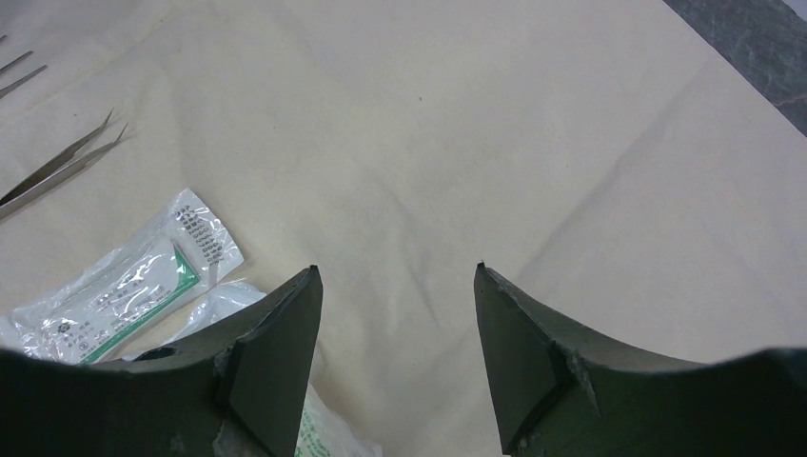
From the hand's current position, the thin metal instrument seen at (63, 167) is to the left.
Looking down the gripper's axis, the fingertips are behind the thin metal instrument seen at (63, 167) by 11 cm.
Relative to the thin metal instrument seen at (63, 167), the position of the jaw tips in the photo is lower.
